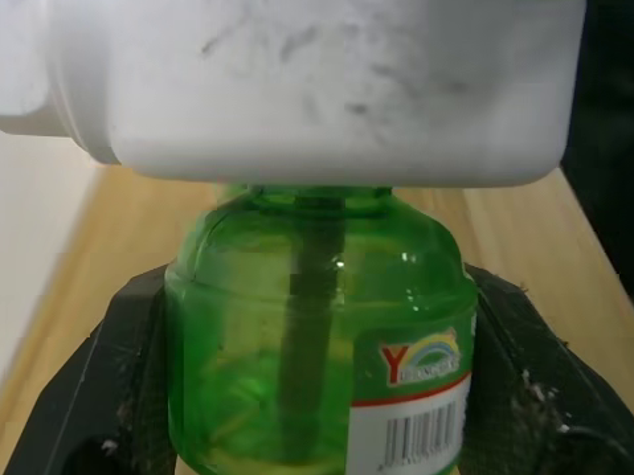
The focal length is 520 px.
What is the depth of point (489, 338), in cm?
7.0
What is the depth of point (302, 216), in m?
0.068
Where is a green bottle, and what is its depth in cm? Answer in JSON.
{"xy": [322, 303], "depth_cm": 6.4}
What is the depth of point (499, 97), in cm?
5.5
